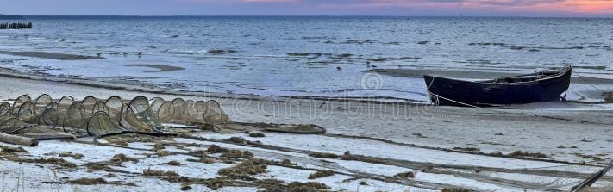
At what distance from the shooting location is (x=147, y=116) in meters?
12.0

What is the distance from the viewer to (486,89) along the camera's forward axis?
62.5 ft

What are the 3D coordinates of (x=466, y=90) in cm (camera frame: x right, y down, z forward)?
(438, -14, 1896)

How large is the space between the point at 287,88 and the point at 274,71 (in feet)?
24.5

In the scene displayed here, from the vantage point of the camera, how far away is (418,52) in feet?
167

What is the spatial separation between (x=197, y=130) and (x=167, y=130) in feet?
1.88

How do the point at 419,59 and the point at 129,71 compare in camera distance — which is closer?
the point at 129,71

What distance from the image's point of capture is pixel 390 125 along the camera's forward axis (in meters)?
14.5

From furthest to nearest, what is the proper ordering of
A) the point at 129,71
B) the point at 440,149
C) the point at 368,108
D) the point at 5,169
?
1. the point at 129,71
2. the point at 368,108
3. the point at 440,149
4. the point at 5,169

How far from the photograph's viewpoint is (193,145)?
10390 mm

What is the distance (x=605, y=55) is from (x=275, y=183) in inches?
1675

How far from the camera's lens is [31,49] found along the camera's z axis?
160 feet

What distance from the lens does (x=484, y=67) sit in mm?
34946

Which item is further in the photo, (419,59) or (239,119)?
(419,59)

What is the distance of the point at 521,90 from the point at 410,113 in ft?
14.2

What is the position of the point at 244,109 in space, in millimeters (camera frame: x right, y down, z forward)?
(-1508, 335, 16888)

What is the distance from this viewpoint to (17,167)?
7.94 metres

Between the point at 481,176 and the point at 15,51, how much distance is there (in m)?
42.9

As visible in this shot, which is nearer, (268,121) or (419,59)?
(268,121)

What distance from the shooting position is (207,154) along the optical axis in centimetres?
962

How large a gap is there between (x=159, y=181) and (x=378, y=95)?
48.3 ft

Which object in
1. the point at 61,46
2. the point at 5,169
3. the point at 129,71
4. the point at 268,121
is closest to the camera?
the point at 5,169

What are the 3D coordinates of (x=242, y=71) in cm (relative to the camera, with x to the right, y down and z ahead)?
(-287, -109, 3122)
